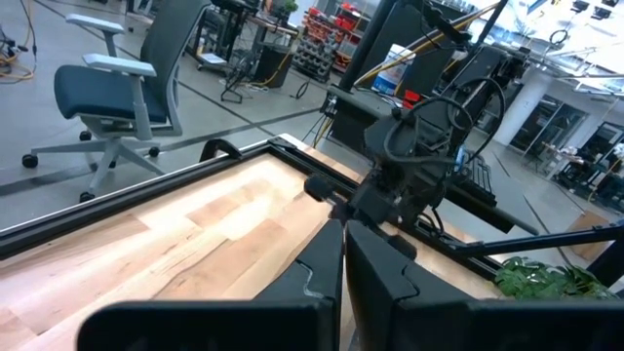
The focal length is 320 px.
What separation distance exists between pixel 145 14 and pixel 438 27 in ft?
15.326

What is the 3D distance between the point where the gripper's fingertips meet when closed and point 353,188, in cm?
67.4

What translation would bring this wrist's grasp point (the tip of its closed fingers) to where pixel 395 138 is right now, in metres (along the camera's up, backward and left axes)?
(0.070, -0.294, -0.093)

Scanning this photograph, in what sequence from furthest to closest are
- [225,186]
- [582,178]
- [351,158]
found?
[582,178] → [351,158] → [225,186]

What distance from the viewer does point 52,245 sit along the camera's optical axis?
0.347 meters

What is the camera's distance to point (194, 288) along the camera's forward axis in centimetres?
37.3

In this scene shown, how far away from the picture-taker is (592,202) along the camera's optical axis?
15.840 ft

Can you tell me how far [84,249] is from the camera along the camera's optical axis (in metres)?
0.359

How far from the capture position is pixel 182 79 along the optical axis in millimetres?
3414

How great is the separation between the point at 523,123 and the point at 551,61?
3.118ft

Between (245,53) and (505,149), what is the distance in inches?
175.95

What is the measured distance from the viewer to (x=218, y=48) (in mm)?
4076

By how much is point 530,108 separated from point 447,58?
4695 mm

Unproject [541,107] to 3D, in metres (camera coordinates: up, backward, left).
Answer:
(1.109, -4.898, -3.552)

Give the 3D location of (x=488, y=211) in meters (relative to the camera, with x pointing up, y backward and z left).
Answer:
(-0.095, -0.921, -0.511)

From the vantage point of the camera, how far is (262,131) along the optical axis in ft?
10.165

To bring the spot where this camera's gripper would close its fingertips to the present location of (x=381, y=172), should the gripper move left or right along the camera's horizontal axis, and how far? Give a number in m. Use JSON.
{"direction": "right", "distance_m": 0.082}

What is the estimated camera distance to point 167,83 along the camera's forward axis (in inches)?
59.39

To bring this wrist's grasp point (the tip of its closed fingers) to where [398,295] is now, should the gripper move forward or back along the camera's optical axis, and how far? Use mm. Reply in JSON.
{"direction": "back", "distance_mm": 50}

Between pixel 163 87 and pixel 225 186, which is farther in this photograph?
pixel 163 87

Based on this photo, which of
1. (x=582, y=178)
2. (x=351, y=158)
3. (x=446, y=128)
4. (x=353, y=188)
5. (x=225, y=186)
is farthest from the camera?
(x=582, y=178)

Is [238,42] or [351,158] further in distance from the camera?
[238,42]

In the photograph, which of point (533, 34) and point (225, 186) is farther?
point (533, 34)

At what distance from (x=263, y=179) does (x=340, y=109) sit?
53.5cm

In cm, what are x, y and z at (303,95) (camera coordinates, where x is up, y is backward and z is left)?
(128.4, -486.3, 17.1)

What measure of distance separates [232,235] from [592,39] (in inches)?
237.19

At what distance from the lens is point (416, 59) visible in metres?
1.293
